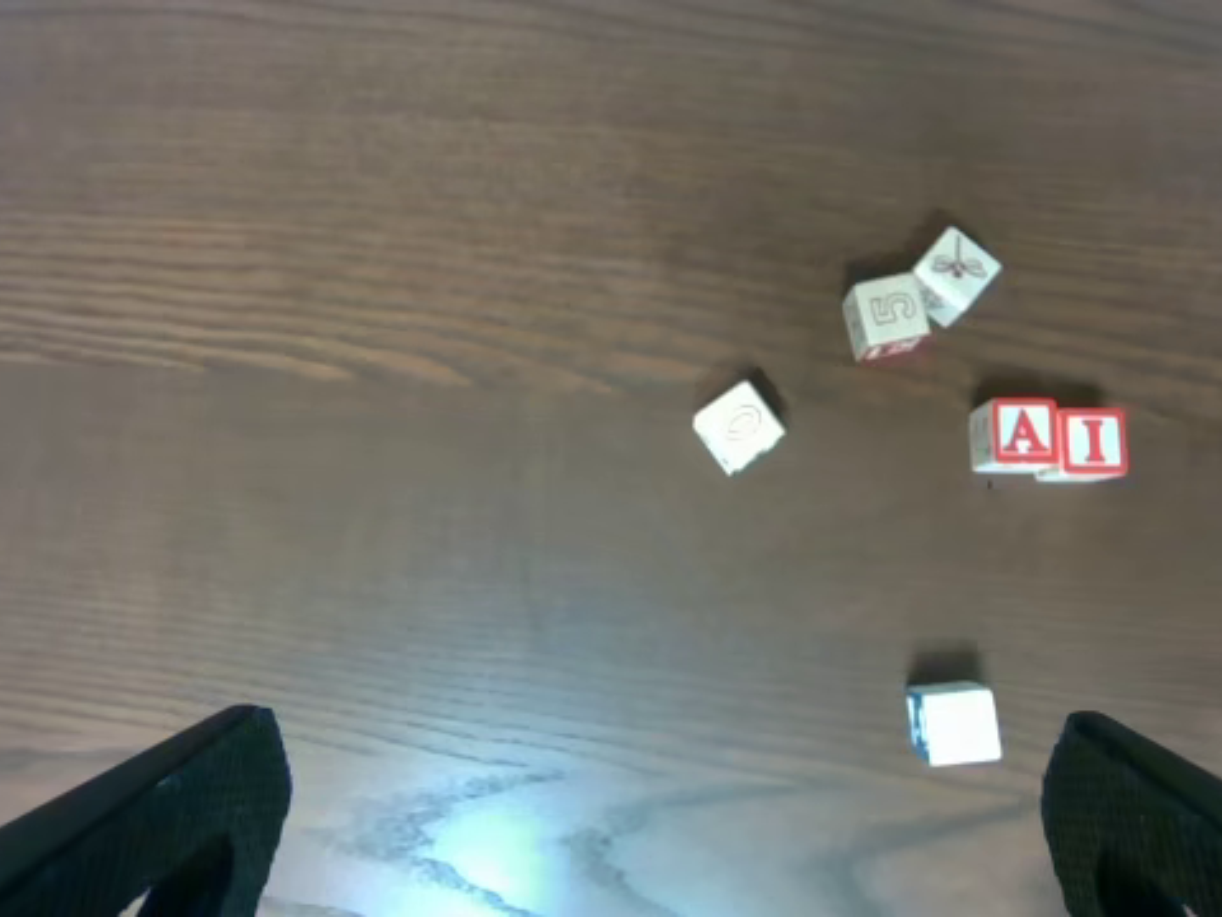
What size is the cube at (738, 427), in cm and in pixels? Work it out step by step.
Real size ≈ 3.3 cm
Edges: (708, 449), (768, 406)
Size in the image = √((768 - 708)² + (449 - 406)²) = 74 px
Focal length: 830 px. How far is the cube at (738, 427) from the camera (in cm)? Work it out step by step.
Distance from the camera = focal length × real size / size in the image = 830 × 3.3 / 74 = 37.0 cm
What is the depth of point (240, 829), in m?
0.087
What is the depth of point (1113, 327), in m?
0.408
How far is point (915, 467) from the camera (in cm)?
40.1
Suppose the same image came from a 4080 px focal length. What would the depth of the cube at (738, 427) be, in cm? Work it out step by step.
Distance from the camera = focal length × real size / size in the image = 4080 × 3.3 / 74 = 181.9 cm
